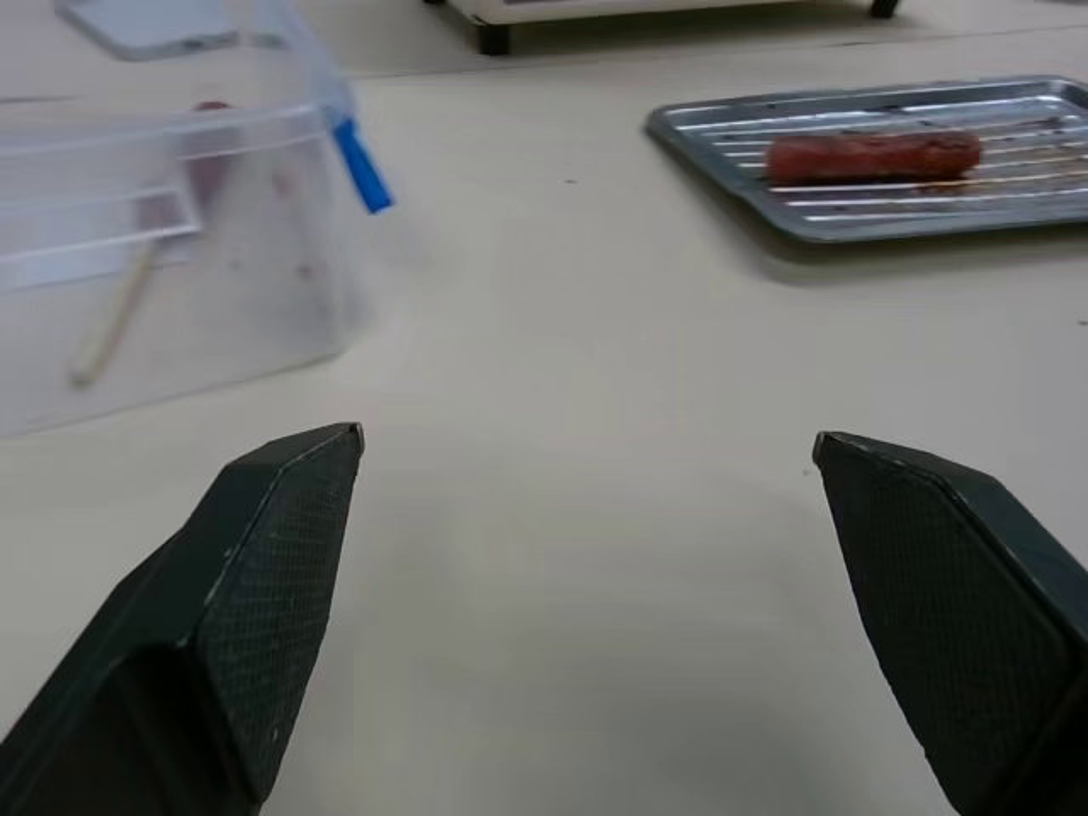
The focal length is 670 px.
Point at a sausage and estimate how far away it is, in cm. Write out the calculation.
Position in the image: (874, 157)
Opposite edges: (765, 160), (979, 154)
Apparent size = √((979 - 765)² + (160 - 154)²) = 214 px
Real size ≈ 8.2 cm
Distance from the camera = focal length · real size / apparent size = 670 · 8.2 / 214 = 25.7 cm
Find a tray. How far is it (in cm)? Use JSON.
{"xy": [714, 136], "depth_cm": 29.5}
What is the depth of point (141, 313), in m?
0.191
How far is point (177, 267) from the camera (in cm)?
20.2
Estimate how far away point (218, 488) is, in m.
0.071
